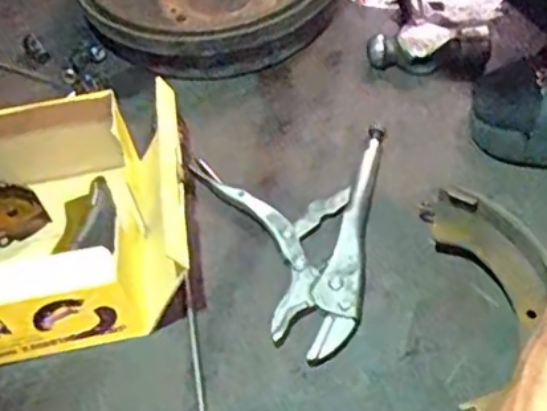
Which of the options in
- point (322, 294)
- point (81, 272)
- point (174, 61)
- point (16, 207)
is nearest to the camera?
point (81, 272)

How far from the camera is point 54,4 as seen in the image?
3.518 ft

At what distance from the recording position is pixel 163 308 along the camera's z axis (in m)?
0.59

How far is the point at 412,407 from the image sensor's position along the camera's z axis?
21.63 inches

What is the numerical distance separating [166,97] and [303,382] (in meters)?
0.26

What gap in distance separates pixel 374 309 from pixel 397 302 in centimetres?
2.1

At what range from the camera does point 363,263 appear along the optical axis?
0.61m

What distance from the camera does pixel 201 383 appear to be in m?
0.58

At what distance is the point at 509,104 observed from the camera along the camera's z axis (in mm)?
659

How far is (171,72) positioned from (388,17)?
24.1 centimetres

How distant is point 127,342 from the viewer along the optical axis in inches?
24.19

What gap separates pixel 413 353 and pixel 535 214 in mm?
173

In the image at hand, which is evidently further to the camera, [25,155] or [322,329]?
[25,155]

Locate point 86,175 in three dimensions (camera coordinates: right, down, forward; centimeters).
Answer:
(-17.5, -2.9, 72.0)

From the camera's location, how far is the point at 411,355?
572 mm

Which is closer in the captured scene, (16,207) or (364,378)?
(364,378)

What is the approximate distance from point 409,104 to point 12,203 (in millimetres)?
374

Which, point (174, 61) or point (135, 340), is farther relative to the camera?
point (174, 61)

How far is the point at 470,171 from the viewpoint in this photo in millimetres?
674

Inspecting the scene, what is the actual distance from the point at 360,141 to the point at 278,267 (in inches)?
6.29

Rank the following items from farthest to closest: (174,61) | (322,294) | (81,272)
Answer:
(174,61)
(322,294)
(81,272)

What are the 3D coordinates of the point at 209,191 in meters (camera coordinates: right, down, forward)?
(-0.057, -0.013, 0.688)

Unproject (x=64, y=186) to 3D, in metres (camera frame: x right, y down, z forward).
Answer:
(-0.196, -0.019, 0.720)
